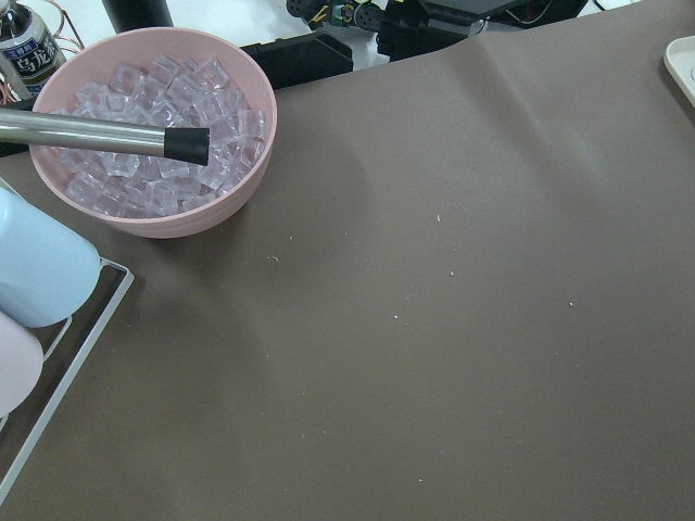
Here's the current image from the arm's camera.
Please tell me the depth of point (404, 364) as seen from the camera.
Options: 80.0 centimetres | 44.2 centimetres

44.2 centimetres

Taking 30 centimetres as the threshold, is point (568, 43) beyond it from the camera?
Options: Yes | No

Yes

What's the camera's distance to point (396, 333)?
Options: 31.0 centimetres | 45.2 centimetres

45.2 centimetres

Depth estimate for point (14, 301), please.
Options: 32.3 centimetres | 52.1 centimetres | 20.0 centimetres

32.3 centimetres

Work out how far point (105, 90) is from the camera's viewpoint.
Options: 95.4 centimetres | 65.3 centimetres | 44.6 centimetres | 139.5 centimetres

44.6 centimetres

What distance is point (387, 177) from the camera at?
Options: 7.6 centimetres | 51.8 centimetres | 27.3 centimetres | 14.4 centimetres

51.8 centimetres

